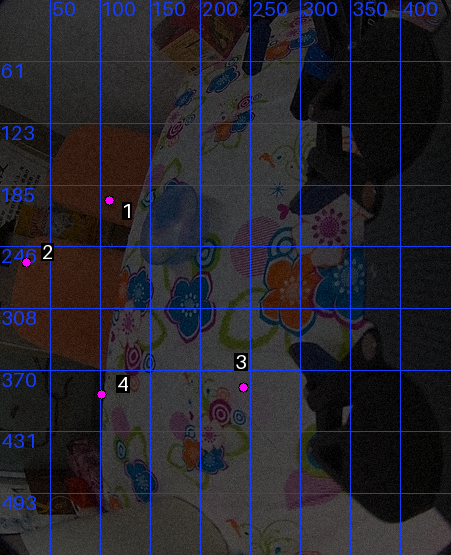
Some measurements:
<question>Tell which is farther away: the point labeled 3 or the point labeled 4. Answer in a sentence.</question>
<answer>The point labeled 4, it's more distant.</answer>
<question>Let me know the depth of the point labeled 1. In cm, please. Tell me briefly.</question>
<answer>Approximately 77.5 cm.</answer>
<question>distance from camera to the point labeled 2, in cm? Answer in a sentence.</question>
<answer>It's about 59.6 cm away.</answer>
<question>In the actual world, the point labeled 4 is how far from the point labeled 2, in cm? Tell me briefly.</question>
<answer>Straight line: 96.5 cm.</answer>
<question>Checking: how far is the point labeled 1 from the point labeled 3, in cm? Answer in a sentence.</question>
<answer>They're about 77.1 cm apart.</answer>
